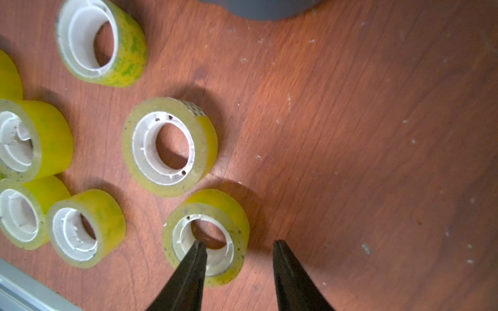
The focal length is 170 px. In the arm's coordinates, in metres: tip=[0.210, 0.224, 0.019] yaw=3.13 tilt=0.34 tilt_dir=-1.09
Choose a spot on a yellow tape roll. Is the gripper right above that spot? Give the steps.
Yellow tape roll: at (82, 249)
Going straight down, the gripper lands at: (244, 253)
Offset right in the image ≈ -0.110 m
Offset up in the image ≈ -0.014 m (as if seen from straight overhead; perspective puts the point's pixel above the landing spot)
Image right, in the arm's axes = (cos(yaw), sin(yaw)) = (cos(3.13), sin(3.13)) = (-1.000, 0.012)
Image up, in the arm's axes = (-sin(yaw), cos(yaw)) = (-0.012, -1.000)
Move = offset right × image right + offset up × image up = -0.110 × (-1.000, 0.012) + (-0.014) × (-0.012, -1.000) = (0.110, 0.013) m
Target = tip + move = (0.210, 0.224) + (0.110, 0.013) = (0.320, 0.237) m
Length of the move = √(0.110² + 0.013²) = 0.111 m
Lined up (within 0.02 m)? 0.111 ≥ 0.02, so no
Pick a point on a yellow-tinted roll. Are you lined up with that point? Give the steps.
Yellow-tinted roll: at (39, 153)
Going straight down, the gripper lands at: (244, 253)
Offset right in the image ≈ -0.126 m
Offset up in the image ≈ 0.048 m
Image right, in the arm's axes = (cos(yaw), sin(yaw)) = (cos(3.13), sin(3.13)) = (-1.000, 0.012)
Image up, in the arm's axes = (-sin(yaw), cos(yaw)) = (-0.012, -1.000)
Move = offset right × image right + offset up × image up = -0.126 × (-1.000, 0.012) + 0.048 × (-0.012, -1.000) = (0.125, -0.050) m
Target = tip + move = (0.210, 0.224) + (0.125, -0.050) = (0.335, 0.174) m
Length of the move = √(0.125² + (-0.050)²) = 0.135 m
Lined up (within 0.02 m)? 0.135 ≥ 0.02, so no
